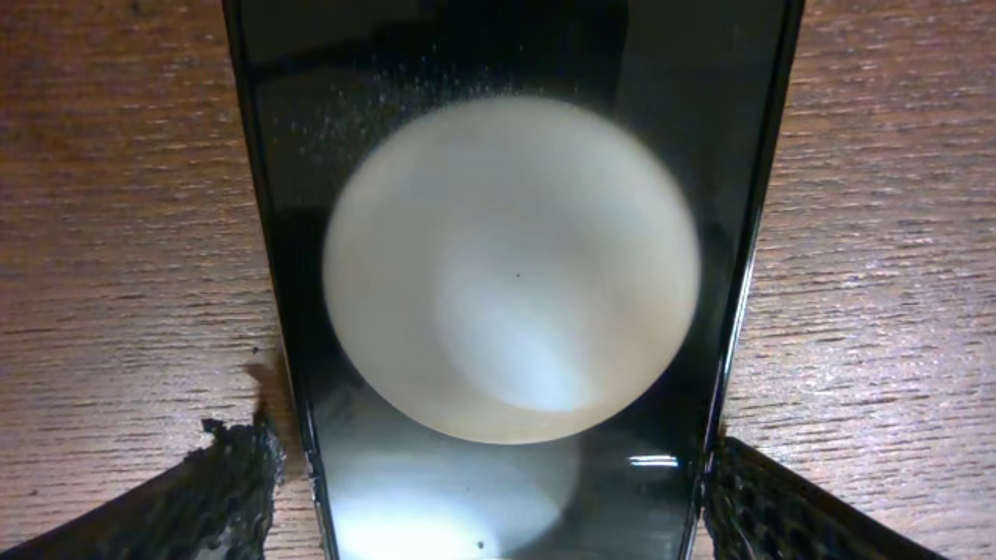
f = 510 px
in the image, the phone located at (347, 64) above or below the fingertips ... Above.
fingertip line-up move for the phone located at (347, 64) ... Left: 20 millimeters and up: 68 millimeters.
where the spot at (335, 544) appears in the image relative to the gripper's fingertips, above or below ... Below.
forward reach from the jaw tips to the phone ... 5 millimeters.
